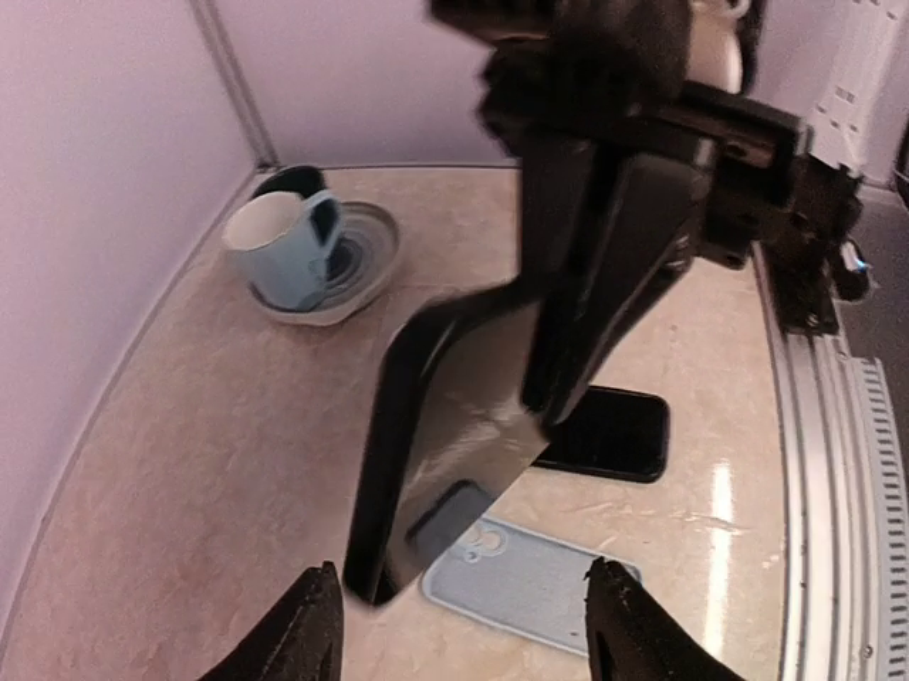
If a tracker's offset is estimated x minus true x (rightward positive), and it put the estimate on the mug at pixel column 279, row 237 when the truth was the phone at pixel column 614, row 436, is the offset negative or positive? negative
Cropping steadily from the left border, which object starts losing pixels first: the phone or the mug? the mug
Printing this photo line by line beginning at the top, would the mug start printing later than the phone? no
